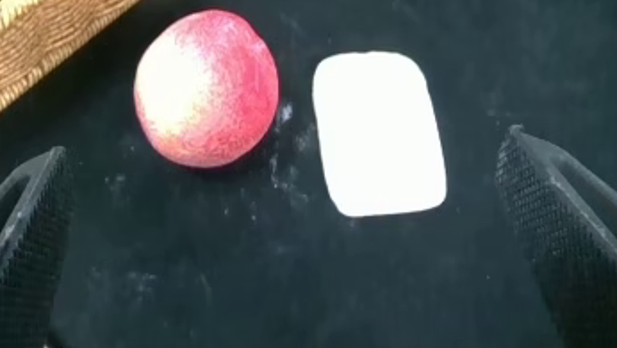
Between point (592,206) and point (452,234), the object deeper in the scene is point (452,234).
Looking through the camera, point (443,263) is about 31.5 cm away.
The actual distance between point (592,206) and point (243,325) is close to 20.9 cm.
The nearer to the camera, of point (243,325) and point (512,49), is point (243,325).
